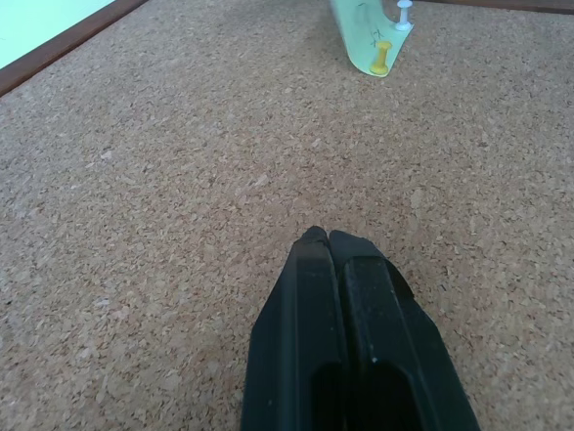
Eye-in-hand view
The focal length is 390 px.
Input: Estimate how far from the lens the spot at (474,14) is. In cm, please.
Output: 19.1 cm
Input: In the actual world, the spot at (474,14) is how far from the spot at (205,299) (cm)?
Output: 19.4 cm
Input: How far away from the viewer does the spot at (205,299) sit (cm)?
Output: 10.3 cm
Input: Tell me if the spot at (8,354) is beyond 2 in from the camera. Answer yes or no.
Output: yes
